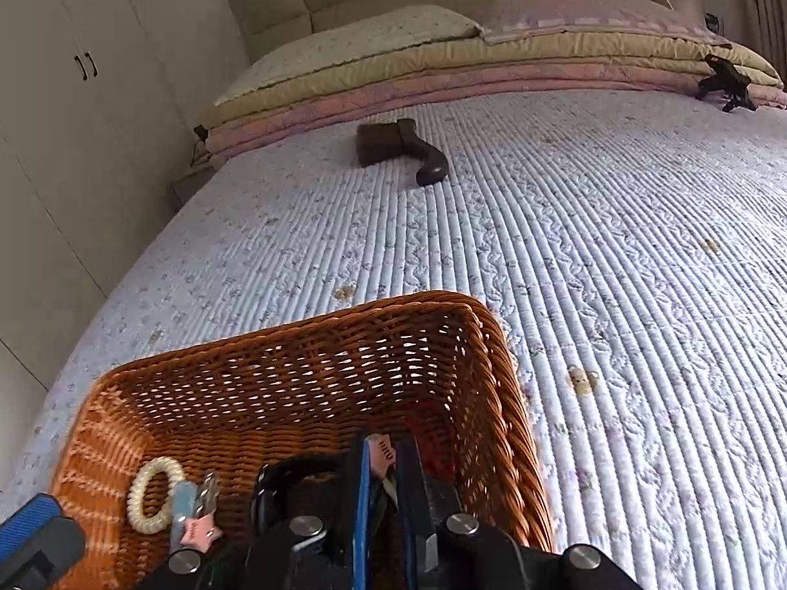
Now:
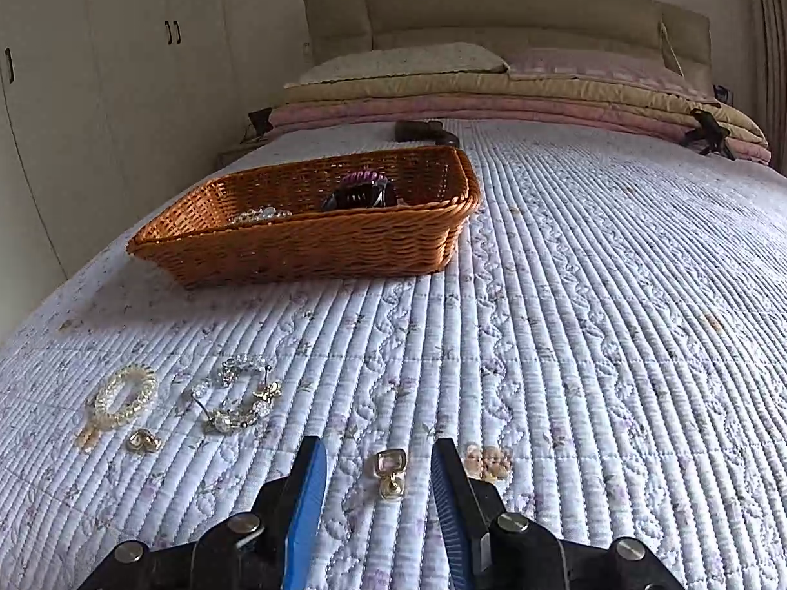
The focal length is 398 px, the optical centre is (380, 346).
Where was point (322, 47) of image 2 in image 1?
[255, 40]
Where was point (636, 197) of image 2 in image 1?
[725, 265]
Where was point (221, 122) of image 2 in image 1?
[164, 146]
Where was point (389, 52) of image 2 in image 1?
[332, 34]
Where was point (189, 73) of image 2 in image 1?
[115, 104]
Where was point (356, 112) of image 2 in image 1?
[305, 117]
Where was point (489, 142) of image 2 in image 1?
[488, 152]
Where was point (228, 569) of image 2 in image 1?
on the gripper
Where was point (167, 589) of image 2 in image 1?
on the gripper
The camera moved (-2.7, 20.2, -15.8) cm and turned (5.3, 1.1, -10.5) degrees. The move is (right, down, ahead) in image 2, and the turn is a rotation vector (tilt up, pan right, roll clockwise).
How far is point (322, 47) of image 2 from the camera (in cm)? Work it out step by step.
Match in image 1: (255, 40)
Lens distortion: too large to triangulate
Depth by eye ≈ 139.4 cm
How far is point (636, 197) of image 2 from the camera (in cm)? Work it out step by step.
Match in image 1: (725, 265)
Lens distortion: too large to triangulate
Depth by eye ≈ 41.0 cm
